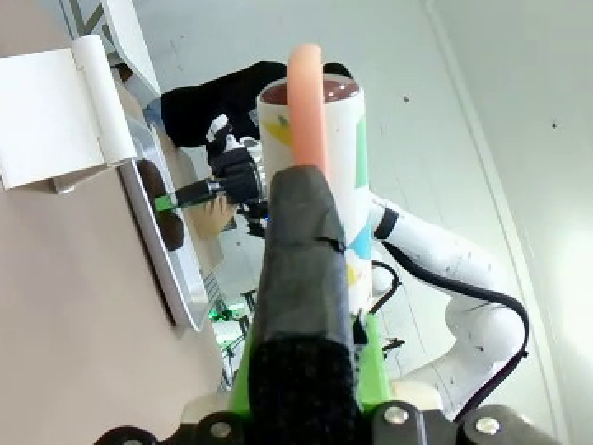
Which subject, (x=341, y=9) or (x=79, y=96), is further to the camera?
(x=341, y=9)

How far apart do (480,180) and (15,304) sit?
13.787 ft

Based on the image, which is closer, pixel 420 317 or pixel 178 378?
pixel 178 378

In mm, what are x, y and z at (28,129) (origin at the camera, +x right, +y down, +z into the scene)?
(-204, -70, 417)

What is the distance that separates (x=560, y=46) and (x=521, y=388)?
2.500 m

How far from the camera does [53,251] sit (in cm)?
46.8

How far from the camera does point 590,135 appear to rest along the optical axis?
9.021ft

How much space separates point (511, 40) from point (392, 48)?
120.2 cm

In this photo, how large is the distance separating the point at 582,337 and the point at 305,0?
3.057 metres

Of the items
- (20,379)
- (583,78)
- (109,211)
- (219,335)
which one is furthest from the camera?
(583,78)

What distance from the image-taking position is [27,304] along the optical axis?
382 millimetres

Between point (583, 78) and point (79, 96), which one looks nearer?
point (79, 96)

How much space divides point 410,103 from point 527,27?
4.518ft

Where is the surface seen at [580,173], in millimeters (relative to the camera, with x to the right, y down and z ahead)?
(1532, -251, 2951)

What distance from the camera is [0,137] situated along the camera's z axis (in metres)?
0.403

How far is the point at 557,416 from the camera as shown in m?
4.043

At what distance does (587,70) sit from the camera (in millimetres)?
2571

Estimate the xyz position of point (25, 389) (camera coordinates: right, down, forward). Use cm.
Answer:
(-16.7, 10.5, 33.4)

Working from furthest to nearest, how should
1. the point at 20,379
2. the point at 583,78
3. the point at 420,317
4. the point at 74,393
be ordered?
the point at 420,317 > the point at 583,78 > the point at 74,393 > the point at 20,379

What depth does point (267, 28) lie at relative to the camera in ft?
14.049

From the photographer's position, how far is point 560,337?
12.283ft

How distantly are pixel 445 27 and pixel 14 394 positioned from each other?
14.069 ft

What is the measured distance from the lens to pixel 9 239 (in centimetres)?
38.4
